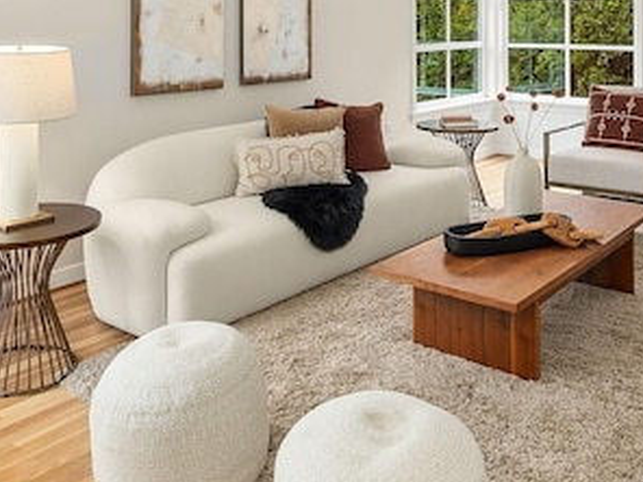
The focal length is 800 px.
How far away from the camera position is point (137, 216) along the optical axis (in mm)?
3529

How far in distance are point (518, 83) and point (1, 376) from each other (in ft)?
17.6

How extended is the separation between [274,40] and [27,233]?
7.93 feet

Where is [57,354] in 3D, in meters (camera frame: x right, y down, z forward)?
(-1.04, 0.45, 3.45)

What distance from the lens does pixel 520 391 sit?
281cm

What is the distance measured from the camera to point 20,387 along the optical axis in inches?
125

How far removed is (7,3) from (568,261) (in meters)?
2.80

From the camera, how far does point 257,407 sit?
7.88 ft

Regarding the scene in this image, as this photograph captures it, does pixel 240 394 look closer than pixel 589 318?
Yes

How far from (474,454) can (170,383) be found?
860 millimetres

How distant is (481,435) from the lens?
8.35ft

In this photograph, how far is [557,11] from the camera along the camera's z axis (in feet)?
22.5

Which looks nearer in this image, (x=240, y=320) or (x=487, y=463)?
(x=487, y=463)

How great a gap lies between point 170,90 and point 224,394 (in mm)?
2712

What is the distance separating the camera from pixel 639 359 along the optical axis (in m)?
2.99

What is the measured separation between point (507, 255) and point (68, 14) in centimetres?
250

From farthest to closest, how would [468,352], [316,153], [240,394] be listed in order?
[316,153] > [468,352] > [240,394]

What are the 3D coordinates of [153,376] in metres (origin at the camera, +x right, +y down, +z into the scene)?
(-0.43, 0.35, 2.23)

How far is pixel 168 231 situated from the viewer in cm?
342

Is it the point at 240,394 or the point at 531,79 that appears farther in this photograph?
the point at 531,79

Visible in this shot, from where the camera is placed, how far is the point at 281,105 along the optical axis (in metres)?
5.27

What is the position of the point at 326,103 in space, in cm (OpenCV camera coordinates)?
(4, -86, 502)

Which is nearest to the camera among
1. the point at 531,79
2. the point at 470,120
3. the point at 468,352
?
the point at 468,352
